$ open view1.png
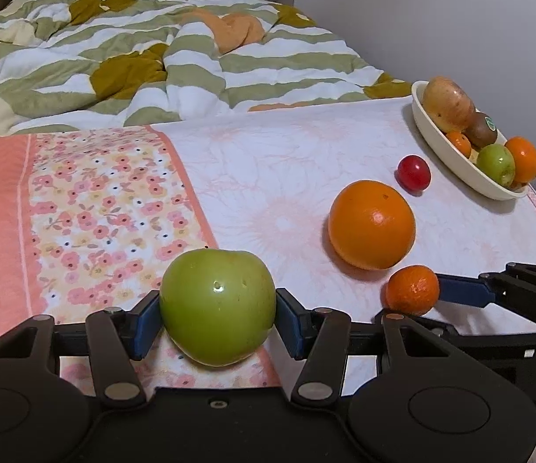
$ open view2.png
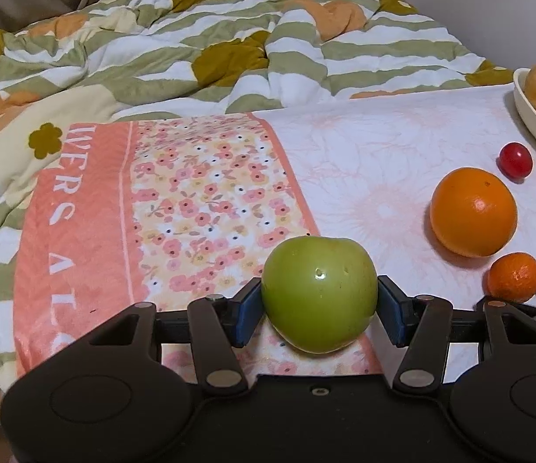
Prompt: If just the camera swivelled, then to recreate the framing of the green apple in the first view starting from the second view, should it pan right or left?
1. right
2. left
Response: 1

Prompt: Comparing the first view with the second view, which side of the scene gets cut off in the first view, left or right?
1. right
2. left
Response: 2

